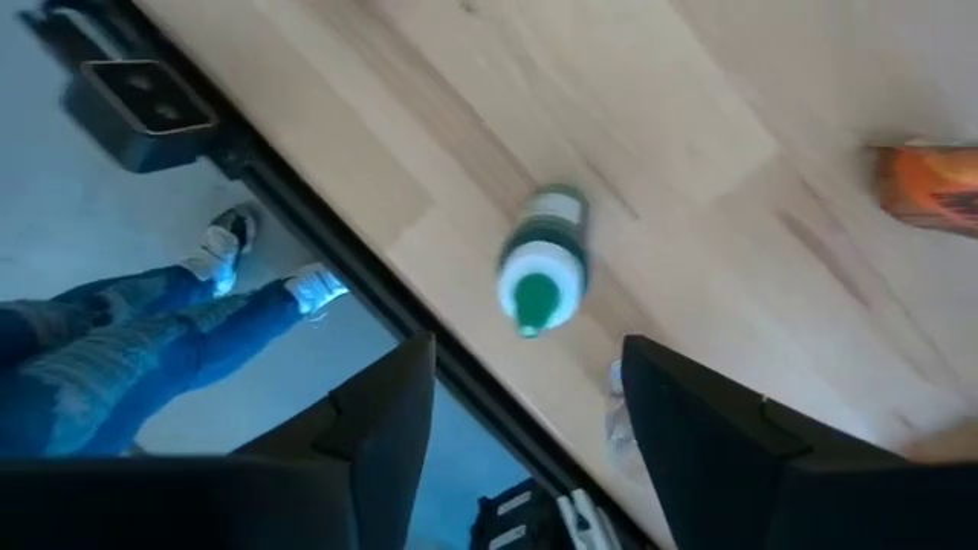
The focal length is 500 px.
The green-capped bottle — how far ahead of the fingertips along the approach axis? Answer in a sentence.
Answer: Measured along the approach axis, the fingertips are short of the green-capped bottle by 5.3 cm.
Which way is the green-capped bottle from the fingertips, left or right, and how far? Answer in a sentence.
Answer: Lining my fingers up with the green-capped bottle takes a sideways move of 0.7 cm right.
